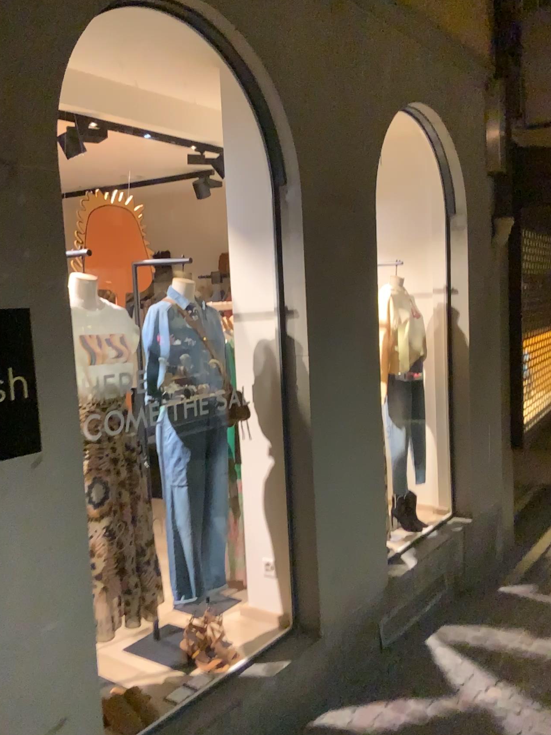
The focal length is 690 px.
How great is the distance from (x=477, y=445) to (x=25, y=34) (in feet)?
12.6

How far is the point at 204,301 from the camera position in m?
3.03

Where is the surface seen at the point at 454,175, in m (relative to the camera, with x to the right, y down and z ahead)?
(1.14, -1.23, 4.44)

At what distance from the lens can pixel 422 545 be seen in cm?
409

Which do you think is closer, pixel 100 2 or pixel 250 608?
pixel 100 2

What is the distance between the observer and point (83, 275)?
2.38 meters

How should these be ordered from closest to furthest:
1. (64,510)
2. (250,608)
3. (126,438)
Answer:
(64,510) → (126,438) → (250,608)

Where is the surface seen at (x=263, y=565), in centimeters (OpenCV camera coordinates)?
(-6, 96, 336)

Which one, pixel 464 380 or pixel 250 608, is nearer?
pixel 250 608

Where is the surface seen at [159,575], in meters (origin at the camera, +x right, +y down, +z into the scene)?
(-0.44, 0.79, 2.62)

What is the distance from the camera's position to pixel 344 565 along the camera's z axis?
129 inches

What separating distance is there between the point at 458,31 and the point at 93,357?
3.43 meters

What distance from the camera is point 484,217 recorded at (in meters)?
4.81

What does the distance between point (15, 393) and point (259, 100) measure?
166cm

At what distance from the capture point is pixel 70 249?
7.78ft

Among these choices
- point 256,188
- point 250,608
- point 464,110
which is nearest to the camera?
point 256,188

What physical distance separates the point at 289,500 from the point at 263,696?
0.83 meters

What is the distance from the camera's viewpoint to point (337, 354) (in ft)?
10.4

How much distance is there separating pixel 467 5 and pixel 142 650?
435 centimetres

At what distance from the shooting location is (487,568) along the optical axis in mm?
4850

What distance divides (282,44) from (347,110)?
0.51m

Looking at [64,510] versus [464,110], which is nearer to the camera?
[64,510]

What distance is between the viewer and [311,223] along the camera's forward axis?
3.12m
